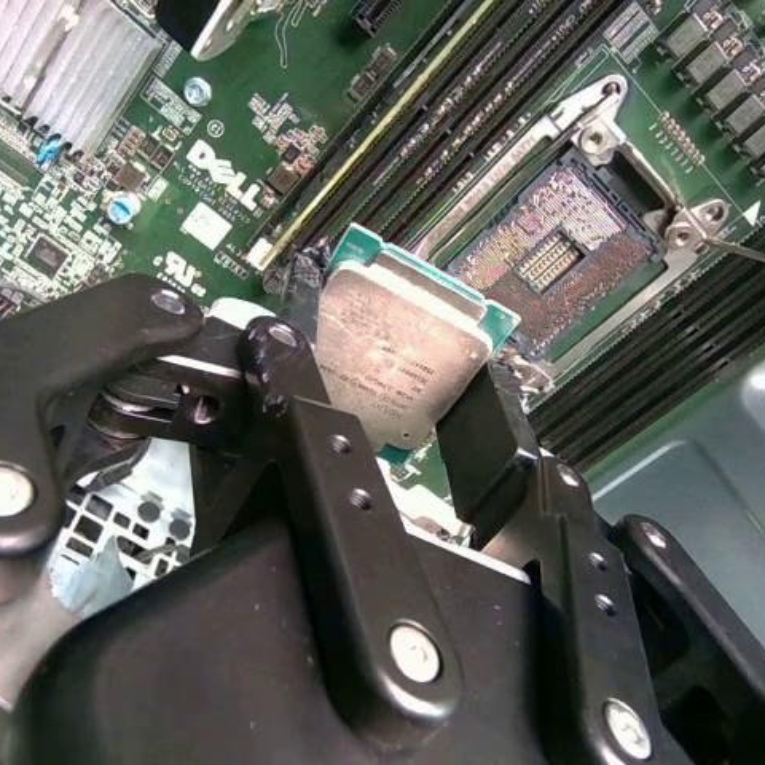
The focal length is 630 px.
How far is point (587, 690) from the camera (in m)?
0.07
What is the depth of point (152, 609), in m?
0.06
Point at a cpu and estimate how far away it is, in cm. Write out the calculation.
Position in the image: (400, 357)
Edge pixels: (318, 309), (463, 393)
Span in pixels = sqrt((463 - 318)^2 + (393 - 309)^2) = 168 px
Real span ≈ 4.0 cm
Depth = focal length * real span / span in pixels = 630 * 4.0 / 168 = 15.0 cm
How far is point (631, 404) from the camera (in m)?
0.24
